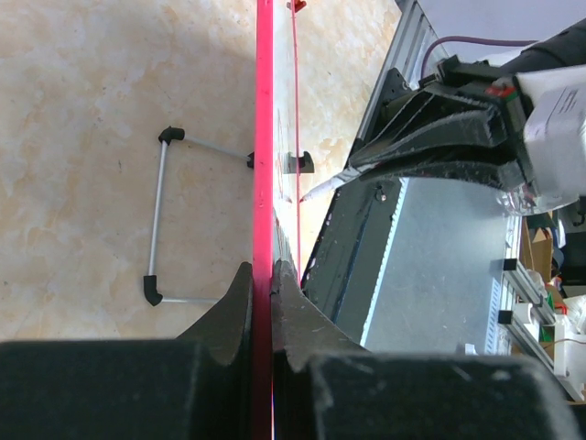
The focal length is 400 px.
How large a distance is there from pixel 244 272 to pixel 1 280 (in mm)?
216

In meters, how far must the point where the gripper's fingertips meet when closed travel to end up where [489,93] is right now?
0.181

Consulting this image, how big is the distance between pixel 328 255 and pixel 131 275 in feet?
0.811

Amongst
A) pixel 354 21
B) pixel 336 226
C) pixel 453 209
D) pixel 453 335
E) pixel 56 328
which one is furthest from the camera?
pixel 453 209

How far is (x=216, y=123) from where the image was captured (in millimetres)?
395

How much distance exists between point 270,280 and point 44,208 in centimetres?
23.5

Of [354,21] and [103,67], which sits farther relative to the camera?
[354,21]

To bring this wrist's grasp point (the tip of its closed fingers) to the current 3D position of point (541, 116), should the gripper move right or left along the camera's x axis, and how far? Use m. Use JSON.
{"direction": "right", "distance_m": 0.126}

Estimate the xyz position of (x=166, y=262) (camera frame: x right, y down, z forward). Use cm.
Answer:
(-11.0, 3.7, 33.5)

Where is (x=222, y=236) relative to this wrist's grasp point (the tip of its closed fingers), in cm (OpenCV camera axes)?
(-5.9, -0.3, 23.2)

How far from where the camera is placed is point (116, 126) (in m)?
0.320

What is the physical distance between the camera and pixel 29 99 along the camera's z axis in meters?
0.275

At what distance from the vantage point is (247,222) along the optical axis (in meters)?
0.406

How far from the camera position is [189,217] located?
0.358 m

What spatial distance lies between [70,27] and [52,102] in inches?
2.69

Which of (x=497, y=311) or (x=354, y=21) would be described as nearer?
(x=354, y=21)

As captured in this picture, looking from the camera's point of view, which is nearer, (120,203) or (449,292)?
(120,203)

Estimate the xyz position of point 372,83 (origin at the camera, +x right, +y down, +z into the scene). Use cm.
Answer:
(12.1, -21.0, 62.0)

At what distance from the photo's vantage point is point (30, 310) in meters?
0.258

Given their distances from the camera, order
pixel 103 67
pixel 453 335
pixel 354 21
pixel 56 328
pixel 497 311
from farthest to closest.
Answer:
pixel 497 311, pixel 453 335, pixel 354 21, pixel 103 67, pixel 56 328

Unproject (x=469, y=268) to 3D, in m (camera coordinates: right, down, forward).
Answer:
(0.328, 0.090, 0.763)

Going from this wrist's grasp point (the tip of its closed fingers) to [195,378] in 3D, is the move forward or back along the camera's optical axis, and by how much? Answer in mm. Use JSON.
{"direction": "back", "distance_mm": 117}

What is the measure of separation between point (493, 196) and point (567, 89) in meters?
0.776

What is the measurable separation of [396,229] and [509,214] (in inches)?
19.75

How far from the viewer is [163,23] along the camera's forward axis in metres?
0.366

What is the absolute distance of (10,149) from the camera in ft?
0.859

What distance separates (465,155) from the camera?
271mm
